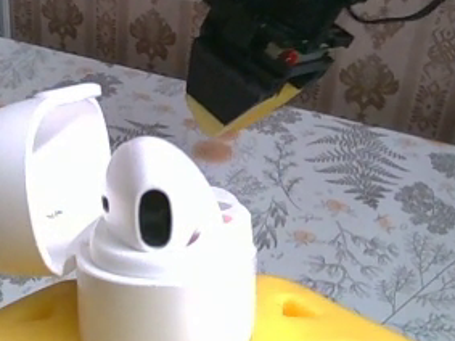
<question>Suppose another picture is butted against this photo's left edge. Is the open charging case @ (x=156, y=319) nearer that shared border than the opposite edge?</question>
<answer>Yes</answer>
<question>Swinging the camera to the right, is the earbud @ (x=156, y=206) lost from view earlier or later than the middle of the current shot?</question>
<answer>Earlier</answer>
<question>After the wrist spins the camera 360 degrees about its viewing axis, where does the open charging case @ (x=156, y=319) appear, left or right?</question>
<answer>Left</answer>
